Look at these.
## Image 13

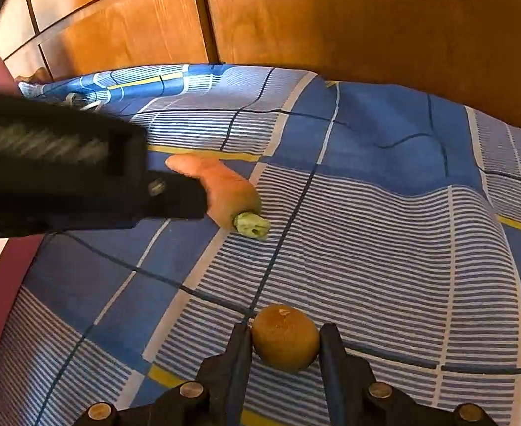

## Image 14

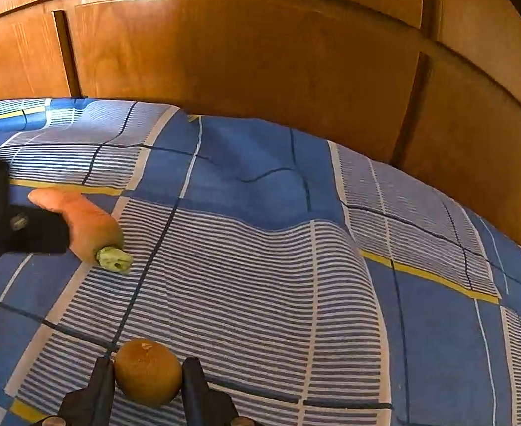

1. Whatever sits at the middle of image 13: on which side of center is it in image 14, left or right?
left
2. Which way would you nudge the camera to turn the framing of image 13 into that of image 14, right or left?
right
